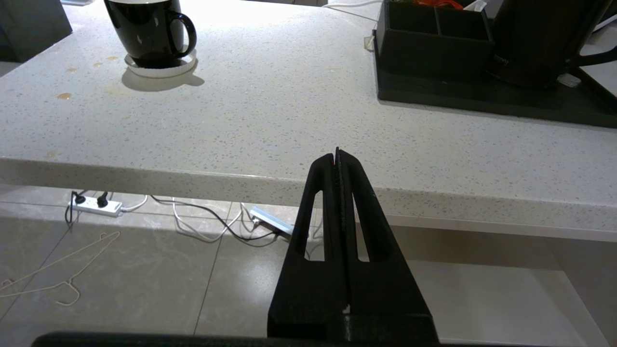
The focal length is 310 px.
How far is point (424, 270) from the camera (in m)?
0.67
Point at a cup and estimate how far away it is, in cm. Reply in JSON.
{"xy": [144, 31], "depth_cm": 39.3}
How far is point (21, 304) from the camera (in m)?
1.05
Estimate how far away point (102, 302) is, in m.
1.05
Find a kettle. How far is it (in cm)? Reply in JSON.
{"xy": [535, 43], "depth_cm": 45.2}
